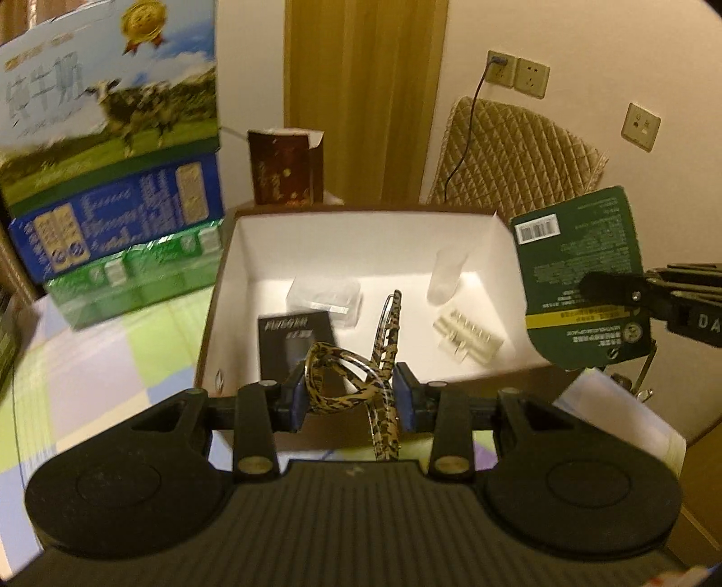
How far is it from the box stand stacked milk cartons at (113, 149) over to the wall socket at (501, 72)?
87 centimeters.
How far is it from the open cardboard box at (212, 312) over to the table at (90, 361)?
24 centimeters.
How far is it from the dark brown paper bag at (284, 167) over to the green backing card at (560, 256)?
41 centimeters.
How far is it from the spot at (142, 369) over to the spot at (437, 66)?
99 centimeters.
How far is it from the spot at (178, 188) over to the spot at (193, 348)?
19 centimeters.
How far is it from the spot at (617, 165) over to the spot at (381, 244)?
66 centimeters.
